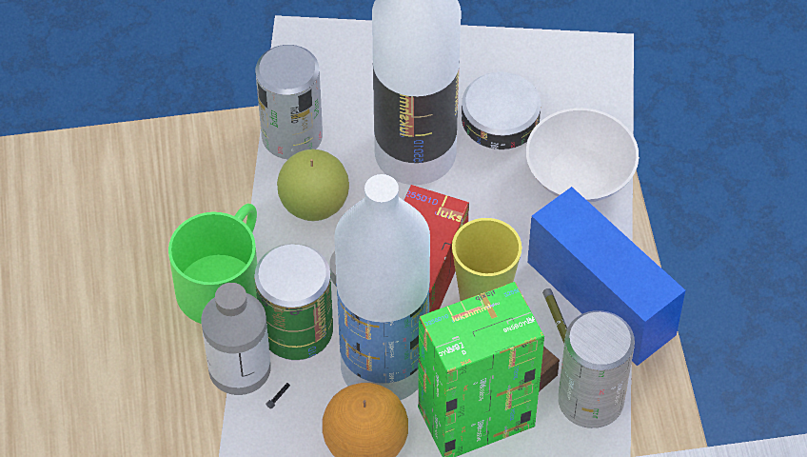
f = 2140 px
The bottle @ (x=236, y=341) — depth?
=> 6.8ft
Camera-to-can @ (x=289, y=100) range?
=> 7.2ft
Compute the norm of the vector from the can @ (x=289, y=100) to the bottle @ (x=236, y=341).
=> 0.9ft
Could you tell me how far apart the pencil @ (x=556, y=312) and the box @ (x=479, y=370) really are?
=> 0.7ft
